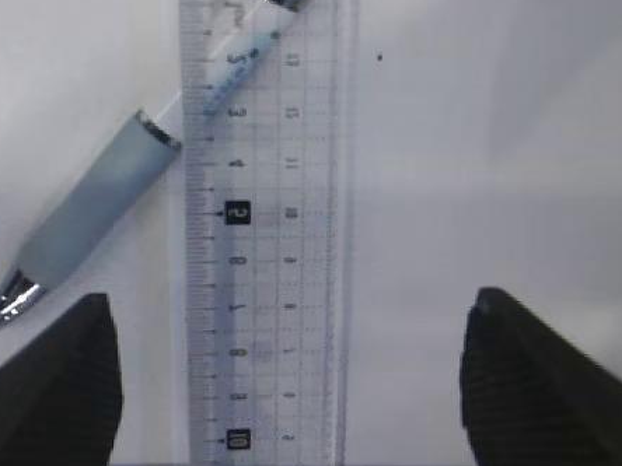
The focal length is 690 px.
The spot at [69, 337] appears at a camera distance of 10.0 centimeters.
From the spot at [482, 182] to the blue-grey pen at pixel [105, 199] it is 8.0 centimeters.
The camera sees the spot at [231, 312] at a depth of 14.6 centimeters.
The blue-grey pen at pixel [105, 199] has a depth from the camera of 13.5 centimeters.
